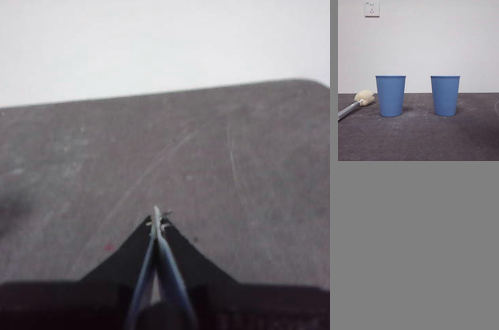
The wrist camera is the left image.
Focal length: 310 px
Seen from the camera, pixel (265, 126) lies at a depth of 55 cm.
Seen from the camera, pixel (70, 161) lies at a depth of 49 cm.
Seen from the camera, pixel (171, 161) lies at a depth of 47 cm.
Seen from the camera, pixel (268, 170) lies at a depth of 43 cm.
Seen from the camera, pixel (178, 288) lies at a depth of 8 cm.
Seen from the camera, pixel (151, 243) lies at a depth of 11 cm.
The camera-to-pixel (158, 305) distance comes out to 8 cm.
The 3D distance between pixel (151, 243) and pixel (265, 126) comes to 48 cm.
